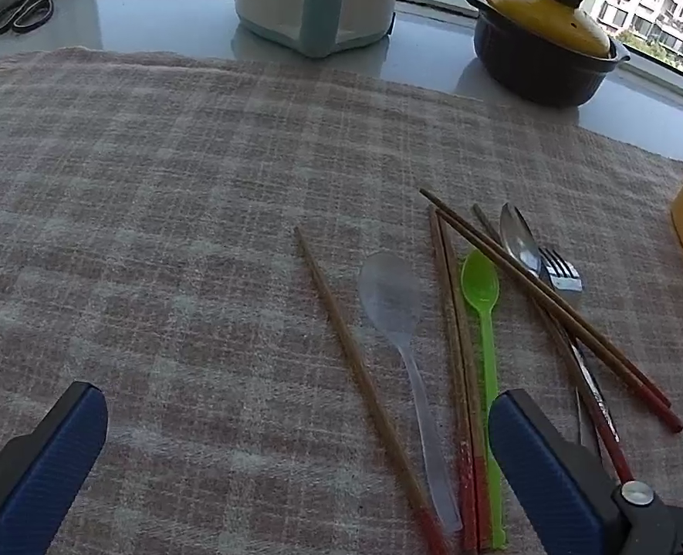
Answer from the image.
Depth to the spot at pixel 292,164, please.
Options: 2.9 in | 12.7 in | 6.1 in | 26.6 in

12.7 in

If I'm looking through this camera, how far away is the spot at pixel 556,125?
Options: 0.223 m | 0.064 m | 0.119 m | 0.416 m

0.416 m

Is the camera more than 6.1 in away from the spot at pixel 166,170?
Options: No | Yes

Yes

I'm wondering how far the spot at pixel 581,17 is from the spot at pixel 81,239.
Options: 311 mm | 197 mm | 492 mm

492 mm

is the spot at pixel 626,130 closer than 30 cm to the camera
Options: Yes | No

No

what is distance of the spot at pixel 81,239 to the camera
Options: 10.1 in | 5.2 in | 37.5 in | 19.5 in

10.1 in

